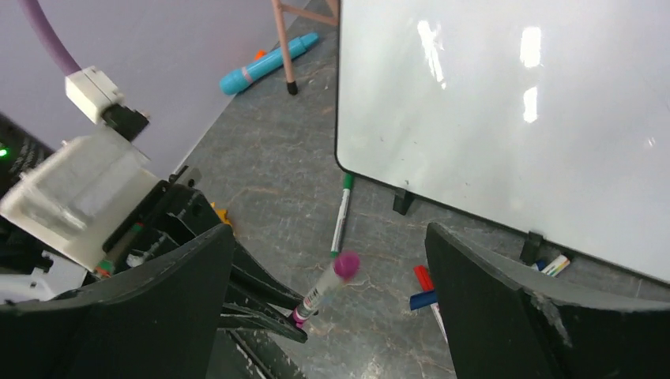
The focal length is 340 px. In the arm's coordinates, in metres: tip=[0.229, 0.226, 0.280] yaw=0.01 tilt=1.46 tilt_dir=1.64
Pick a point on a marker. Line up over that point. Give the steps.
Marker: at (340, 272)
Spot straight below the gripper: (447, 331)
Gap right in the image ≈ 0.004 m
Gap up in the image ≈ -0.019 m, after correcting for the viewing angle (in raw pixels, the point is above the landing spot)
Image right, in the arm's axes = (cos(yaw), sin(yaw)) = (cos(0.01), sin(0.01)) = (1.000, 0.010)
Image up, in the arm's axes = (-sin(yaw), cos(yaw)) = (-0.010, 1.000)
Move = gap right × image right + gap up × image up = 0.004 × (1.000, 0.010) + (-0.019) × (-0.010, 1.000) = (0.004, -0.019) m
New position = tip + move = (0.229, 0.226) + (0.004, -0.019) = (0.233, 0.207) m
Distance to move = √(0.004² + (-0.019)²) = 0.019 m
Lined up before the move (within 0.02 m)? 0.019 < 0.02, so yes
